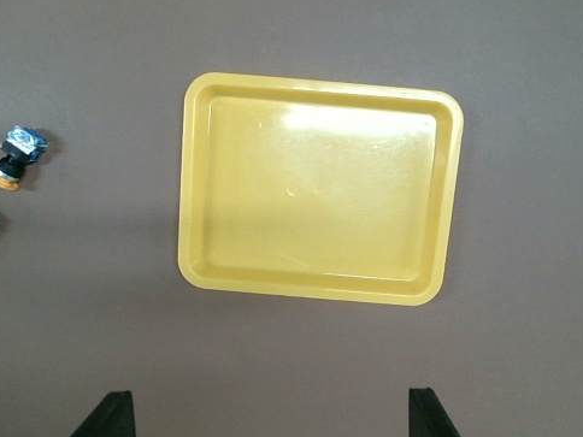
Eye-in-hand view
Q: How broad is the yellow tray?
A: Approx. 33.2 cm
